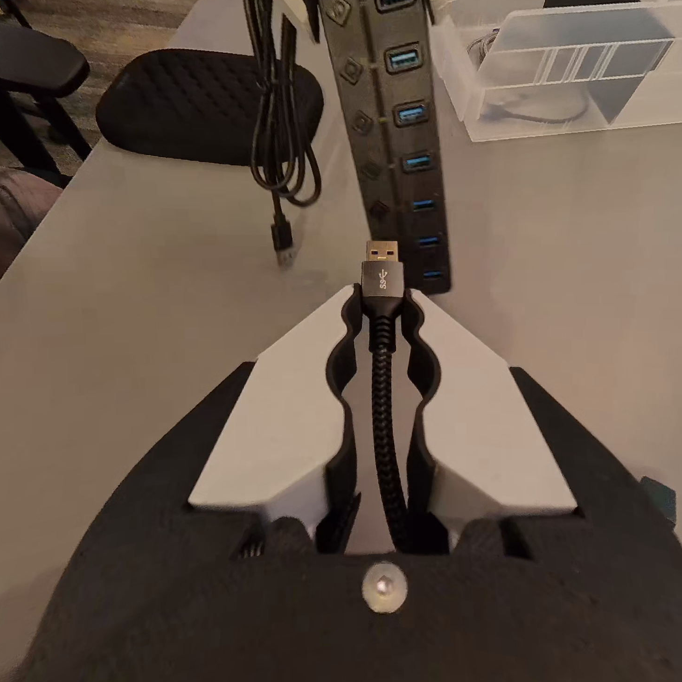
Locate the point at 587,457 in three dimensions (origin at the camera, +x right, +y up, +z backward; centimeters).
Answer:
(4.7, -2.2, -6.7)

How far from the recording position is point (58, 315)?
0.888ft

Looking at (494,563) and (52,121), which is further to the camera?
(52,121)

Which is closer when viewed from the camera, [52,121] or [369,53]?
[369,53]

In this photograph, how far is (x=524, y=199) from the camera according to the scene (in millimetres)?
285

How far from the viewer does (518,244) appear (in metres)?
0.269

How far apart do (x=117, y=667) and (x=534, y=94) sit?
372mm

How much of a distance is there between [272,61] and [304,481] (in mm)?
211

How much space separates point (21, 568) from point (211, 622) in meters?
0.225

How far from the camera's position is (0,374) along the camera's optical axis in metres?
0.255

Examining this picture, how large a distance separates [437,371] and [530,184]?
0.915 ft

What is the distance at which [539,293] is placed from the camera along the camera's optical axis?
250 mm

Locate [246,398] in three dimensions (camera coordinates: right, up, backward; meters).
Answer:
(-0.020, -0.013, -0.088)

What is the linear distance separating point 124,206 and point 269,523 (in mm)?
317

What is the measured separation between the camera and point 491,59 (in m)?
0.244

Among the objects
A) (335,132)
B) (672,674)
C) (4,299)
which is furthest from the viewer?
(335,132)

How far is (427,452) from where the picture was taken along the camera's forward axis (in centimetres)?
7.2

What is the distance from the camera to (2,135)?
1.863 feet

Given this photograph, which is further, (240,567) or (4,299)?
(4,299)

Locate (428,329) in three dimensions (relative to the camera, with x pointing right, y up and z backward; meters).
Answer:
(0.026, 0.004, -0.106)

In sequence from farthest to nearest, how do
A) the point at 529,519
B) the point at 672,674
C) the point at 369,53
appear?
1. the point at 369,53
2. the point at 529,519
3. the point at 672,674

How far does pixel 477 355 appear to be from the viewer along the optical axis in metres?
0.095
